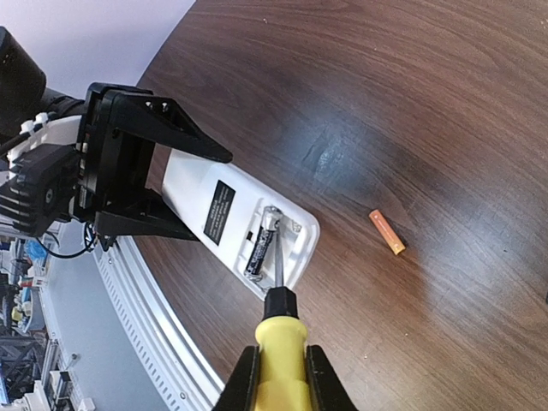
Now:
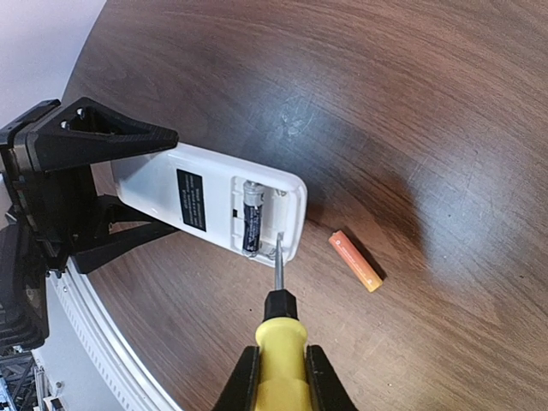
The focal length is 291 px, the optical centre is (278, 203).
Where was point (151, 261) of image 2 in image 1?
hidden
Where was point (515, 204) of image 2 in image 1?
[500, 199]
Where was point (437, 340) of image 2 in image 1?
[443, 296]
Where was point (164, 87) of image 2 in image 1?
[244, 98]
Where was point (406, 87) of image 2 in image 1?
[429, 117]
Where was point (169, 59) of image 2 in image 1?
[248, 77]
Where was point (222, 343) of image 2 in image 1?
hidden
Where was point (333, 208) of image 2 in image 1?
[373, 195]
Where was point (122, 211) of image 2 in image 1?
moved
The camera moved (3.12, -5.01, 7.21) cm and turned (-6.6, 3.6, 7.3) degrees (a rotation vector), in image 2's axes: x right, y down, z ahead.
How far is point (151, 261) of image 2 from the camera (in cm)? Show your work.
Match in image 1: hidden, so can't triangulate
Estimated depth ≈ 27.1 cm
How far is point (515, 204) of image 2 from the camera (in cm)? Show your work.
Match in image 1: (500, 199)
Lens distortion: too large to triangulate
Estimated depth ≈ 13.1 cm
